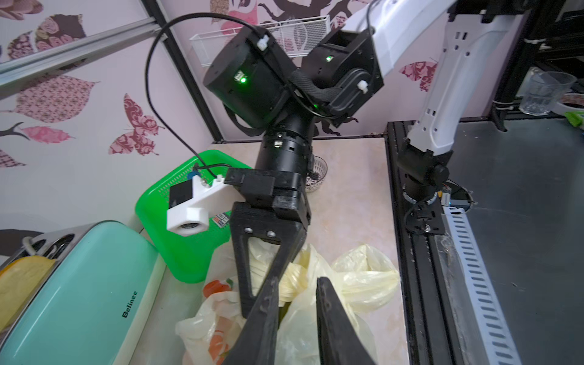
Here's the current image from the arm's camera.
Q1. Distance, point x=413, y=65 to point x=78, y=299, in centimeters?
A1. 88.9

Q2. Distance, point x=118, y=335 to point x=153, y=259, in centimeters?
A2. 13.6

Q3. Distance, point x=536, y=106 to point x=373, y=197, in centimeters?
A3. 56.8

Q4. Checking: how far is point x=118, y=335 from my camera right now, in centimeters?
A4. 36.7

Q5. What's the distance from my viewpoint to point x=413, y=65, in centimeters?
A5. 59.8

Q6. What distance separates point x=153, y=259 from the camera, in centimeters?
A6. 47.0

